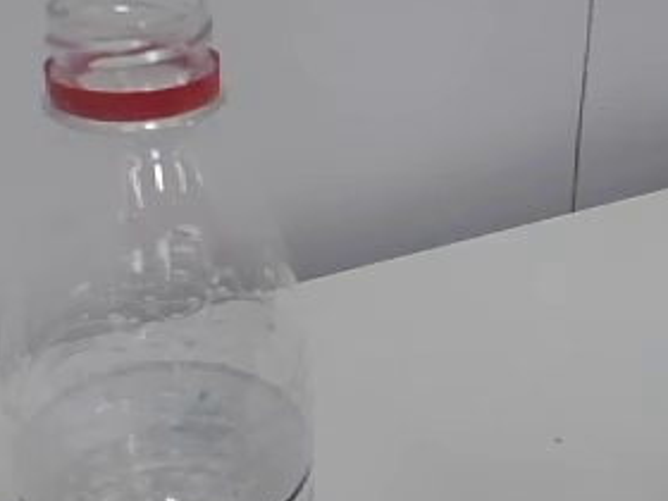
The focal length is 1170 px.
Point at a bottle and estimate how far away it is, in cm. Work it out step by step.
Pixel: (153, 349)
Edges: (12, 440), (305, 421)
Apparent size = √((305 − 12)² + (440 − 421)²) = 294 px
True size ≈ 5.8 cm
Distance from the camera = focal length × true size ÷ apparent size = 1170 × 5.8 ÷ 294 = 23.1 cm
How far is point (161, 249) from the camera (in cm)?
22.0
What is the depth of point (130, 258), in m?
0.22
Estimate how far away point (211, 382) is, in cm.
22.8
